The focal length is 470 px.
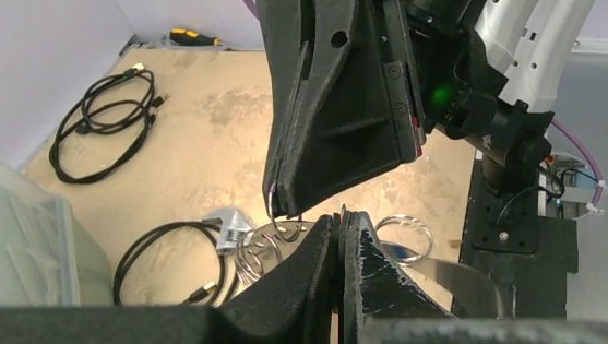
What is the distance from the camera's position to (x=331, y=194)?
0.627 feet

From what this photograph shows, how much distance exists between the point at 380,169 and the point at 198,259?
44.9 cm

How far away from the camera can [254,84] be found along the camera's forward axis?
81.5 centimetres

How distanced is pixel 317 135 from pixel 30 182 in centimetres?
47.1

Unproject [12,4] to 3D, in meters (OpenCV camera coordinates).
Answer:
(-0.467, -0.272, 0.810)

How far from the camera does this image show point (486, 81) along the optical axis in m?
0.34

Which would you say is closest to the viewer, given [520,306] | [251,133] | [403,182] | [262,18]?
[262,18]

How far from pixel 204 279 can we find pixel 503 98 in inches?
15.93

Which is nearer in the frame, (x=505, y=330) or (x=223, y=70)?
(x=505, y=330)

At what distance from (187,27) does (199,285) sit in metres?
0.58

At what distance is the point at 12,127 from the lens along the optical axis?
84.1 cm

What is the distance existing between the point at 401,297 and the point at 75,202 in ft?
2.47

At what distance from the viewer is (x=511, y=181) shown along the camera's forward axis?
1.678 ft

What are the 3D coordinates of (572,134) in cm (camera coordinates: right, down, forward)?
(34.1, -4.6, 55.6)

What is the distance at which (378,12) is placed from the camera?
0.747 feet

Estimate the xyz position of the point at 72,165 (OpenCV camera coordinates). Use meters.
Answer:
(-0.364, -0.013, 0.804)

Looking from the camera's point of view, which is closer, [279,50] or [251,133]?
[279,50]

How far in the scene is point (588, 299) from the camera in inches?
17.56

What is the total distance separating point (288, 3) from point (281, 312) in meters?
0.18

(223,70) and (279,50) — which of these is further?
(223,70)

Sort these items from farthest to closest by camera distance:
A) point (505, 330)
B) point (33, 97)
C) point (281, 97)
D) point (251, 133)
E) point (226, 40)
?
point (226, 40) → point (33, 97) → point (251, 133) → point (281, 97) → point (505, 330)

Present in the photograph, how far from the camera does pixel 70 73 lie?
92.0 centimetres

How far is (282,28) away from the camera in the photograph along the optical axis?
0.22 meters
